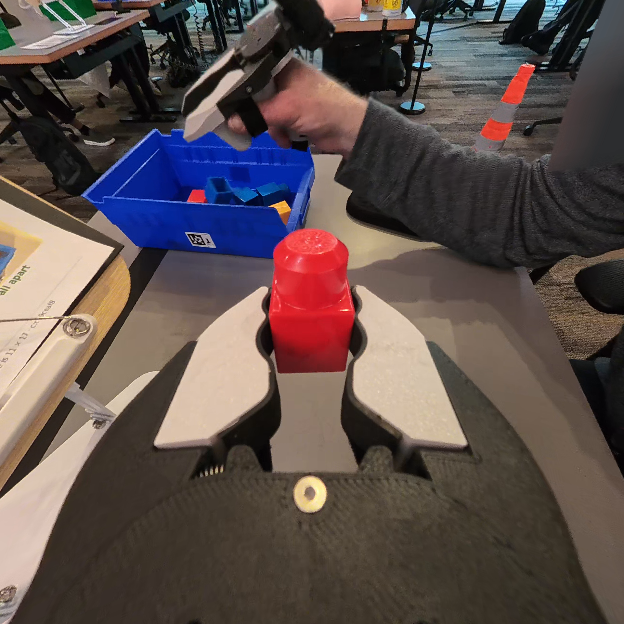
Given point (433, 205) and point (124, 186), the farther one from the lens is point (124, 186).
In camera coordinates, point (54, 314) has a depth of 15.0cm.
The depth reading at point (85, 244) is 17.6cm.
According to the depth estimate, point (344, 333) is 10.1cm from the camera.
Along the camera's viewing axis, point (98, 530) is 4.7cm out.
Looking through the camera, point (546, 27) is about 304.4cm away.
